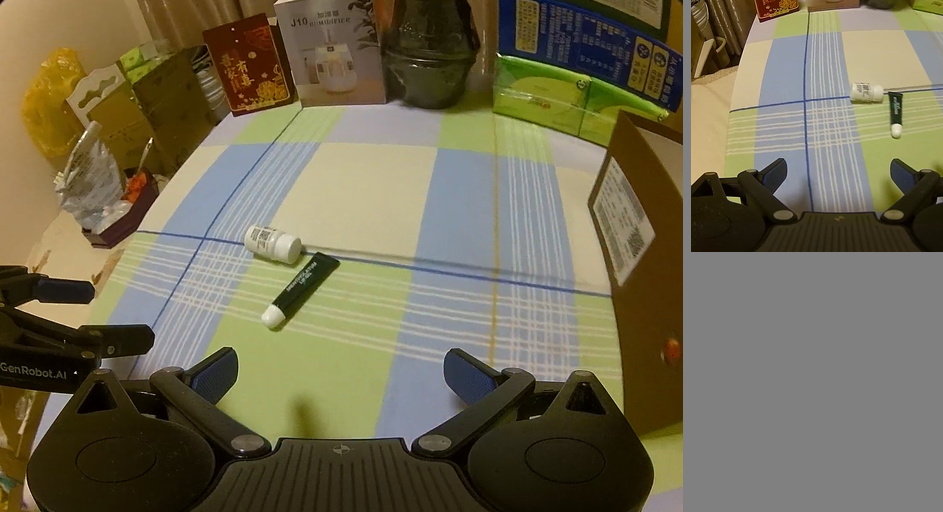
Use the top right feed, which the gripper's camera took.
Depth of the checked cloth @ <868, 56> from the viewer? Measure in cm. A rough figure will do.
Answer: ~32 centimetres
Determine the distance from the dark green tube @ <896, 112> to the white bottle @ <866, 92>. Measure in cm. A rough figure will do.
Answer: ~5 centimetres
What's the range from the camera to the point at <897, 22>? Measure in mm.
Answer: ~365 millimetres
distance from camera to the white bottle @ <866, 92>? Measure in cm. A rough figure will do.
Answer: ~26 centimetres
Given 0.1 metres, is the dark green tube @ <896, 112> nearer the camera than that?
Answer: no
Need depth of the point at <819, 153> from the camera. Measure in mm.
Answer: ~243 millimetres
